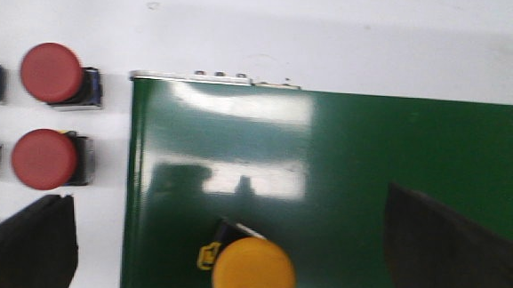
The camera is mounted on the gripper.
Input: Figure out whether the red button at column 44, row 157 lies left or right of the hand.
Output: left
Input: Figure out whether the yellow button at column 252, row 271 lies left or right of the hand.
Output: right
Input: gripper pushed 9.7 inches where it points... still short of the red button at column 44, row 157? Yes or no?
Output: no
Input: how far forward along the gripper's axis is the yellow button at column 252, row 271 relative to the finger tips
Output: about 0.069 meters
